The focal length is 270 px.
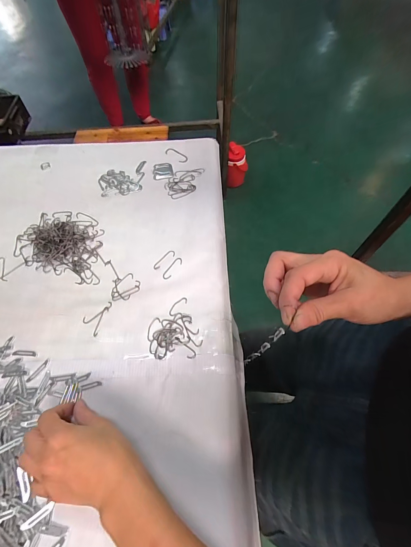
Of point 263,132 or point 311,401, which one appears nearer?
point 311,401

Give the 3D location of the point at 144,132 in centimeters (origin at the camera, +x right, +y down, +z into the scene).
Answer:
(-17.6, -40.7, 78.1)

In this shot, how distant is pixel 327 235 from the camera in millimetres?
1532

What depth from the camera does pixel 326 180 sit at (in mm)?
1629

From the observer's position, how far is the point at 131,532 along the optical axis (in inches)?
8.62

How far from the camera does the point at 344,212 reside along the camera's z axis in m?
1.548

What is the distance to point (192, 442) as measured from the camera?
0.308 meters

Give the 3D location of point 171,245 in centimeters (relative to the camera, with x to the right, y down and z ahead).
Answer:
(-5.5, -4.6, 43.6)

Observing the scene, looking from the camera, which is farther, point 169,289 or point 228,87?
point 228,87

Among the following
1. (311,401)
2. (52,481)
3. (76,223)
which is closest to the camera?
(52,481)

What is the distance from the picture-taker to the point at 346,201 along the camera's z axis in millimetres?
1568

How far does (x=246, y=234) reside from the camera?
1375 millimetres

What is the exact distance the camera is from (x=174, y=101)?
5.876 feet

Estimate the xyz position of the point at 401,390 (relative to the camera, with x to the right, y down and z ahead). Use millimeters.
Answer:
(222, 132, 306)

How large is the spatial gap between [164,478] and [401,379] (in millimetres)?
285

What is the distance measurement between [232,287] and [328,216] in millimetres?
802

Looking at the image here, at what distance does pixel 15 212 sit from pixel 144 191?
21.4 cm

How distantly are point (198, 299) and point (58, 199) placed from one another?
0.306 metres

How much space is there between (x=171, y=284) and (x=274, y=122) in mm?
1977

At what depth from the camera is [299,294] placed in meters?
0.223

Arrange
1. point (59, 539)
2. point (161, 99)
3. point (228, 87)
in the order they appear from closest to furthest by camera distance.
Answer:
point (59, 539) < point (228, 87) < point (161, 99)

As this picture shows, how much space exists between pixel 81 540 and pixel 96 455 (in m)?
0.107

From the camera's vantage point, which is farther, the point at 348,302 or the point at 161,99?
the point at 161,99
